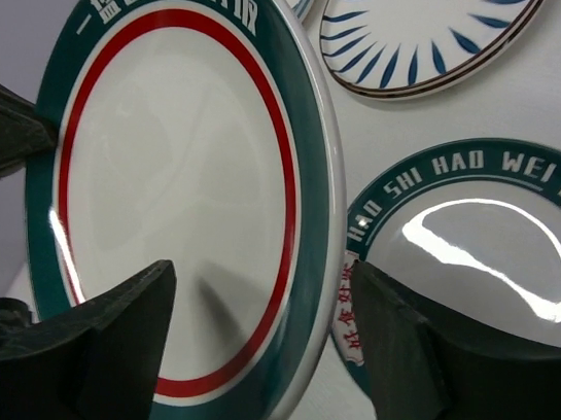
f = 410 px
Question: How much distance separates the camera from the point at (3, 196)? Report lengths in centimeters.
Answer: 64.0 centimeters

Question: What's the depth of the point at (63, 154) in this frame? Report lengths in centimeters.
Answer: 20.4 centimeters

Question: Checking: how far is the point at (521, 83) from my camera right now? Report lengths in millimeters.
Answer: 304 millimeters

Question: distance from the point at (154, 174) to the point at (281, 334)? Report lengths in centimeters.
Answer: 9.5 centimeters

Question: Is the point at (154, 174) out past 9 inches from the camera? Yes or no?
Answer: no

